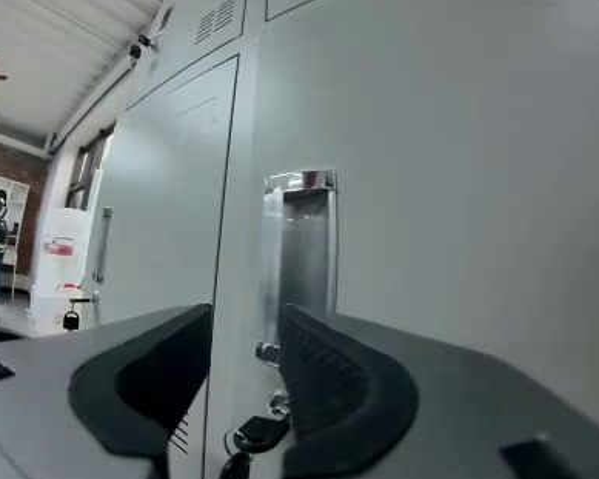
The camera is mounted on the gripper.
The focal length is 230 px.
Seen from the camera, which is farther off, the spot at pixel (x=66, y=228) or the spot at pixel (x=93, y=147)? the spot at pixel (x=93, y=147)
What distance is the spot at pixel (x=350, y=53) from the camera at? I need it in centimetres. approximately 13 cm
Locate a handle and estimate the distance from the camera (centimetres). (x=301, y=248), 13 cm
